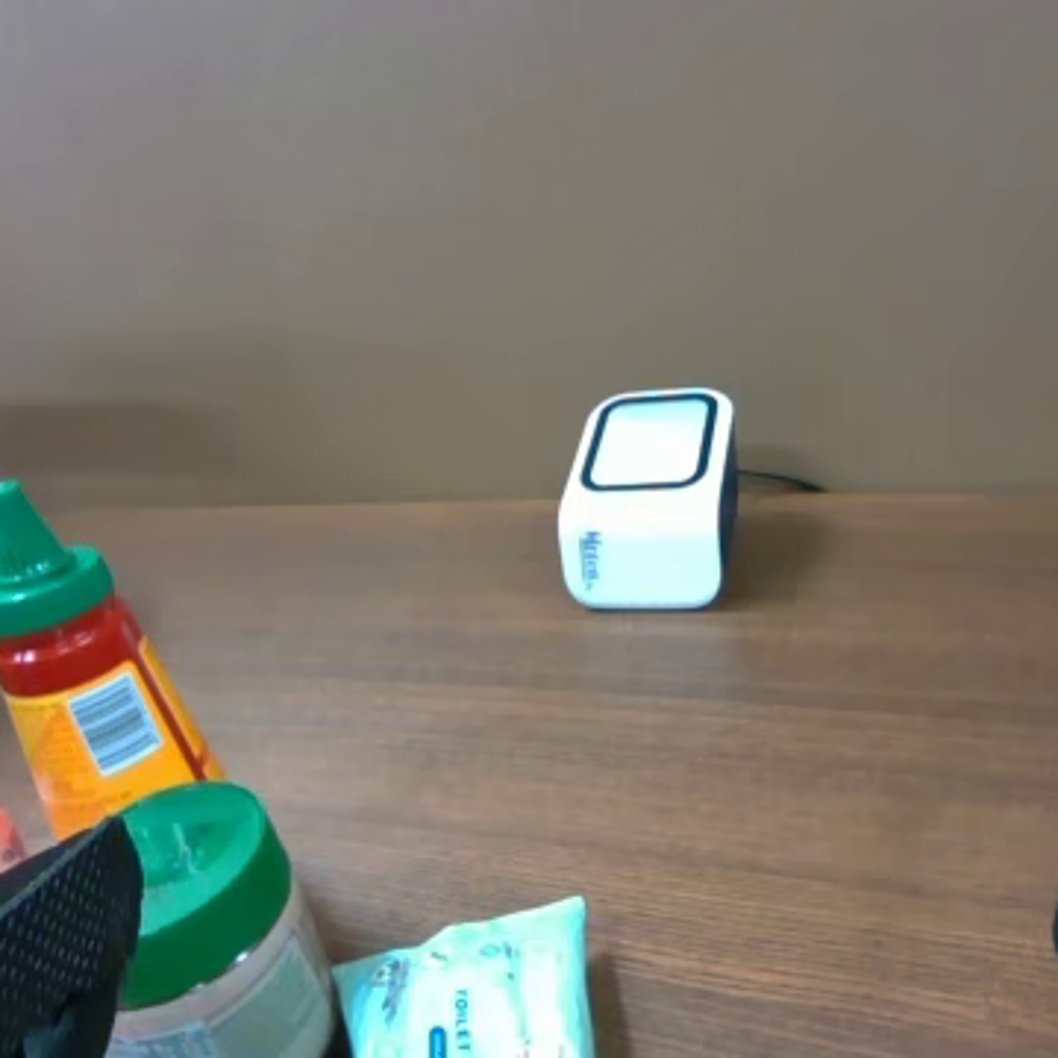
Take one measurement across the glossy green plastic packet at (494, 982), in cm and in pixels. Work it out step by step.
Real size ≈ 7.2 cm
Edge pixels: (343, 992), (583, 977)
Size in pixels = √((583 - 343)² + (992 - 977)²) = 240 px
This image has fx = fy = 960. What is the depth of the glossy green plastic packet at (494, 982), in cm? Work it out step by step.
Depth = focal length × real size / size in pixels = 960 × 7.2 / 240 = 28.8 cm
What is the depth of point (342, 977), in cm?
29.2
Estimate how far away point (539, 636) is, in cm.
51.9
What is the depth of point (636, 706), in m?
0.444
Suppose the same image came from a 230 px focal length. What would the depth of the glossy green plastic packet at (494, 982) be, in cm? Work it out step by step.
Depth = focal length × real size / size in pixels = 230 × 7.2 / 240 = 6.9 cm
